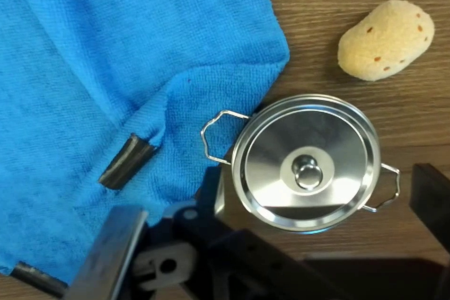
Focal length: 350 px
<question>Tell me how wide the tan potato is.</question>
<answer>3.9 centimetres</answer>
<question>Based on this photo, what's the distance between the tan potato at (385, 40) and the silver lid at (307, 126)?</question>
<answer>6.9 centimetres</answer>
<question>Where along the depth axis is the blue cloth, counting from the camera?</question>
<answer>23.3 centimetres</answer>
